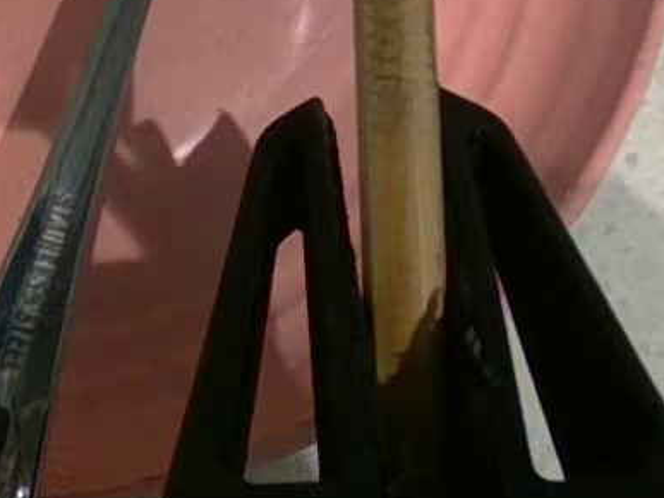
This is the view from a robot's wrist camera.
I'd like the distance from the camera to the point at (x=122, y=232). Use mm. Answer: 159 millimetres
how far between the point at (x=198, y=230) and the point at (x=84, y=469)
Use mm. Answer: 40 millimetres
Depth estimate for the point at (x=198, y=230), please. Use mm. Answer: 162 millimetres
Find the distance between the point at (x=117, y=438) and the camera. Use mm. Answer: 142 millimetres
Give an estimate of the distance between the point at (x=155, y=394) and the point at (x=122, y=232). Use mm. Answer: 25 millimetres
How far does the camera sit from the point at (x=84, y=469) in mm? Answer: 138 millimetres
